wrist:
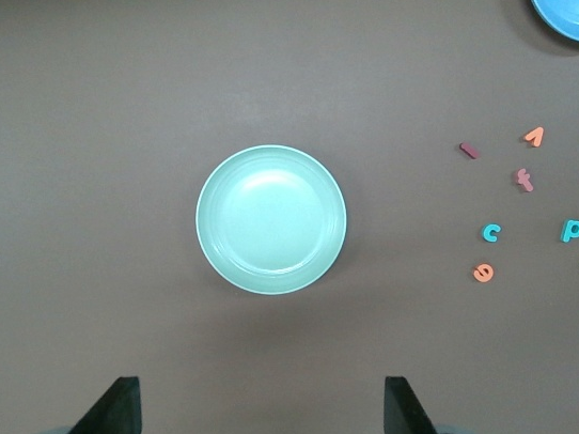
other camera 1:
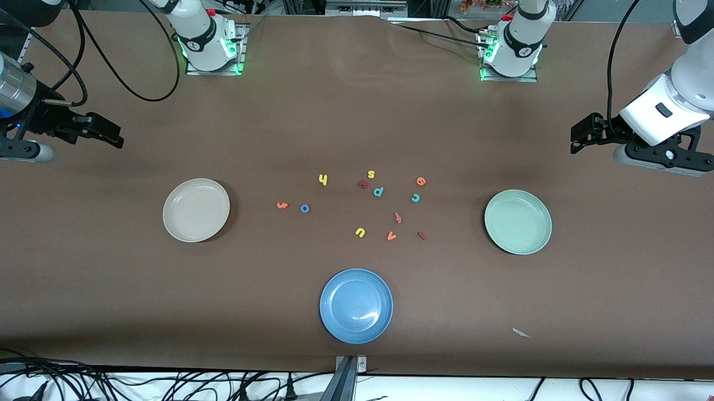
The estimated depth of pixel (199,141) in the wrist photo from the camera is 557 mm.
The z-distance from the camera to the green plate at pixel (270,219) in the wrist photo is 559 mm.
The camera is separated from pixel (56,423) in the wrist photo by 596 mm.
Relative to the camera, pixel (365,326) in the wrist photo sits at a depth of 583 mm.
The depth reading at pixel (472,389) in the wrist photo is 593 mm.
